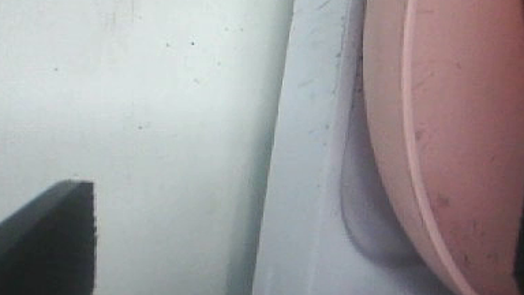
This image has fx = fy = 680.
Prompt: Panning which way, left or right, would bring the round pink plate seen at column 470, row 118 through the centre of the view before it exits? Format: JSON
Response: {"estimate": "right"}

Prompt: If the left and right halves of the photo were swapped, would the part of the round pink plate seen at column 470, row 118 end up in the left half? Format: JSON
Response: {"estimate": "yes"}

